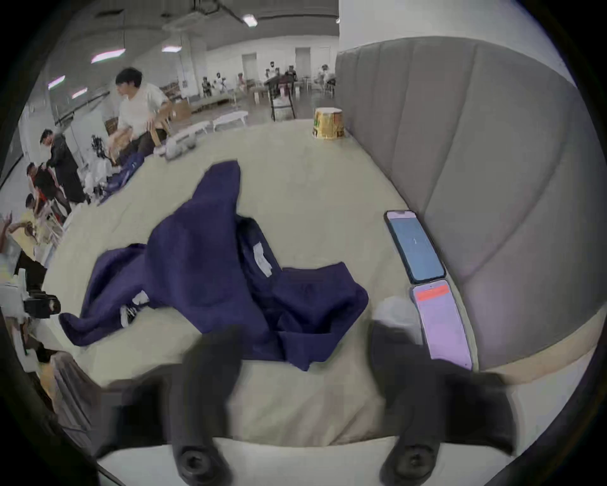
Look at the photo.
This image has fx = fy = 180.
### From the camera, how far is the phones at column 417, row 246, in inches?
11.0 inches.

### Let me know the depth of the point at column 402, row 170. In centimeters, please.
35.0 centimeters.

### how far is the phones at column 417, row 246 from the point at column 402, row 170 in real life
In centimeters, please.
18.7 centimeters.

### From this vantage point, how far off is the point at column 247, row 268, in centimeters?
27.1 centimeters.

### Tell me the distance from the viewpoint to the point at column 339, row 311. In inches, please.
7.6 inches.

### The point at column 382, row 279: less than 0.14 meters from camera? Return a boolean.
False

